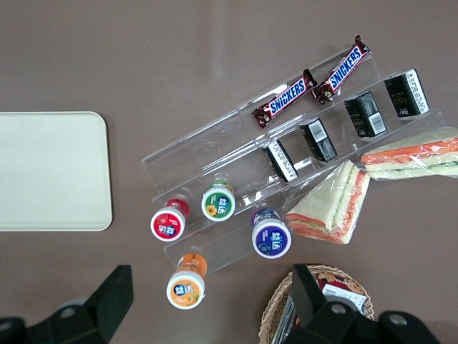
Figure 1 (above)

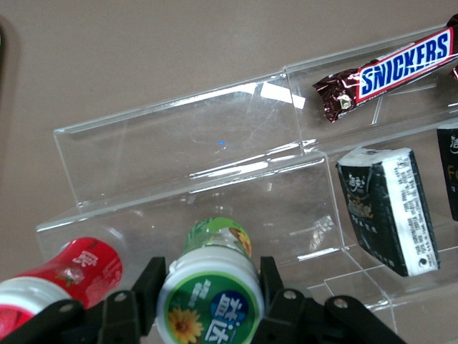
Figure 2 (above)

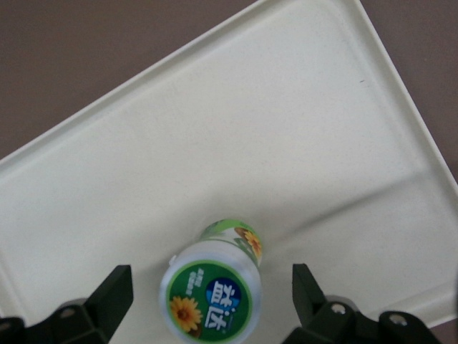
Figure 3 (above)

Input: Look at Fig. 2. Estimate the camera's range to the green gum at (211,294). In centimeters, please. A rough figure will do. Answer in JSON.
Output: {"value_cm": 12}
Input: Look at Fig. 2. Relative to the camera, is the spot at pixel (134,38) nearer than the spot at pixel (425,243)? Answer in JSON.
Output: {"value": false}
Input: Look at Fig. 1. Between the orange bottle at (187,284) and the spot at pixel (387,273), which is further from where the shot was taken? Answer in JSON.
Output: {"value": "spot at pixel (387,273)"}
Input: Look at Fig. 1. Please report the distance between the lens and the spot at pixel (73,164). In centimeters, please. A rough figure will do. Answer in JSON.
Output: {"value_cm": 61}
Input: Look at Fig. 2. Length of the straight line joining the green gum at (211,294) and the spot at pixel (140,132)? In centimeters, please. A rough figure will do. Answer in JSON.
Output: {"value_cm": 21}
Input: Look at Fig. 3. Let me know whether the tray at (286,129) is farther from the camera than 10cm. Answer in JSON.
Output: {"value": true}
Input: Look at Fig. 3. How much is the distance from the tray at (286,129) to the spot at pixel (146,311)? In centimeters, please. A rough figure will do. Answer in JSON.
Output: {"value_cm": 19}
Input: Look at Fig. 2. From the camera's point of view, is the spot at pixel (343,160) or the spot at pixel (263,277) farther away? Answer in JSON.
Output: {"value": "spot at pixel (343,160)"}
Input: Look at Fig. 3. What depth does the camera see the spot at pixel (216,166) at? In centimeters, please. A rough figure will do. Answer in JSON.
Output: {"value_cm": 22}
